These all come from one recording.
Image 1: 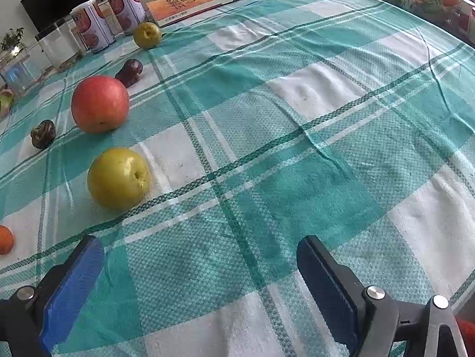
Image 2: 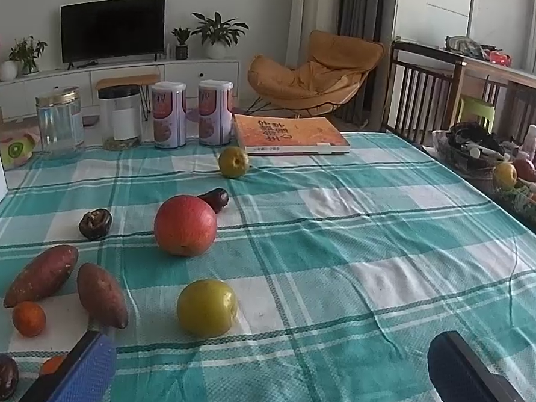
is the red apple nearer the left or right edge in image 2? left
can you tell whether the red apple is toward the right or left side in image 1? left
